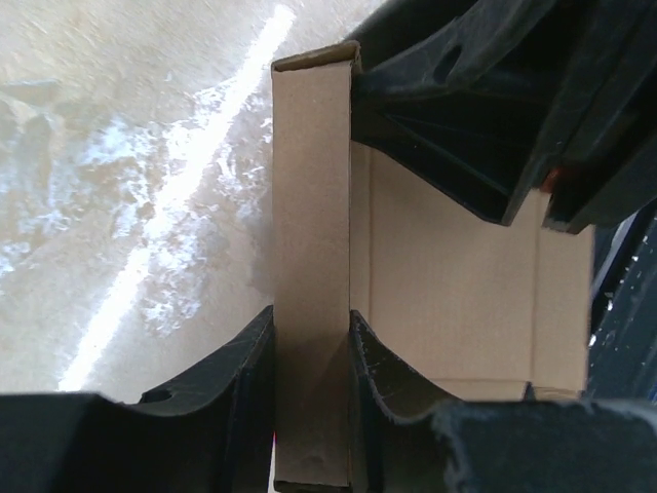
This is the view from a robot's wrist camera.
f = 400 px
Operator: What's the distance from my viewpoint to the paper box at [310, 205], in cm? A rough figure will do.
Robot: approximately 11 centimeters
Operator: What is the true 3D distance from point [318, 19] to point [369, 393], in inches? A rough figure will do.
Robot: approximately 7 inches
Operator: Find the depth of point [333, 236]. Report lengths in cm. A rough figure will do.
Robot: approximately 11 centimeters
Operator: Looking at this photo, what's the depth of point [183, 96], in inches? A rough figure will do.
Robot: approximately 7 inches
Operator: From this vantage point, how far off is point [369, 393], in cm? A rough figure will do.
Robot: approximately 7 centimeters
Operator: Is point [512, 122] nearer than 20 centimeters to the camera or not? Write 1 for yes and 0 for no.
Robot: 1
